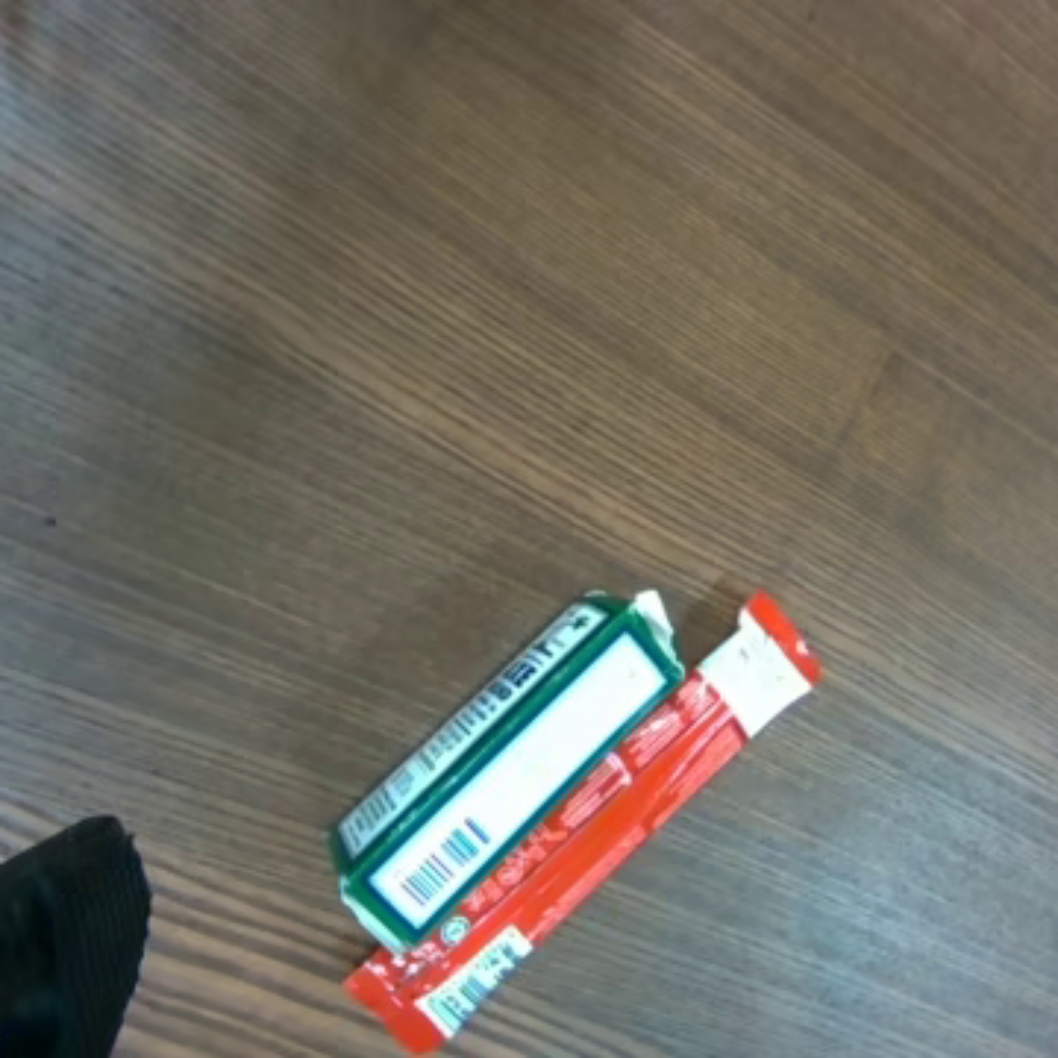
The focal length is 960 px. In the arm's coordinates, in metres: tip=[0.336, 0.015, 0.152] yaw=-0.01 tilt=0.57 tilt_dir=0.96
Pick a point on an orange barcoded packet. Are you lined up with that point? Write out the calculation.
Orange barcoded packet: at (427, 985)
Going straight down, the gripper lands at: (401, 661)
Offset right in the image ≈ 0.006 m
Offset up in the image ≈ -0.084 m
Image right, in the arm's axes = (cos(yaw), sin(yaw)) = (cos(-0.01), sin(-0.01)) = (1.000, -0.010)
Image up, in the arm's axes = (-sin(yaw), cos(yaw)) = (0.010, 1.000)
Move = offset right × image right + offset up × image up = 0.006 × (1.000, -0.010) + (-0.084) × (0.010, 1.000) = (0.005, -0.084) m
Target = tip + move = (0.336, 0.015) + (0.005, -0.084) = (0.341, -0.069) m
Length of the move = √(0.005² + (-0.084)²) = 0.084 m
Lined up (within 0.02 m)? 0.084 ≥ 0.02, so no
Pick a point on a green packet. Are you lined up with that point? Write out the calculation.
Green packet: at (433, 827)
Going straight down, the gripper lands at: (401, 661)
Offset right in the image ≈ 0.003 m
Offset up in the image ≈ -0.034 m
Image right, in the arm's axes = (cos(yaw), sin(yaw)) = (cos(-0.01), sin(-0.01)) = (1.000, -0.010)
Image up, in the arm's axes = (-sin(yaw), cos(yaw)) = (0.010, 1.000)
Move = offset right × image right + offset up × image up = 0.003 × (1.000, -0.010) + (-0.034) × (0.010, 1.000) = (0.003, -0.034) m
Target = tip + move = (0.336, 0.015) + (0.003, -0.034) = (0.339, -0.019) m
Length of the move = √(0.003² + (-0.034)²) = 0.034 m
Lined up (within 0.02 m)? 0.034 ≥ 0.02, so no
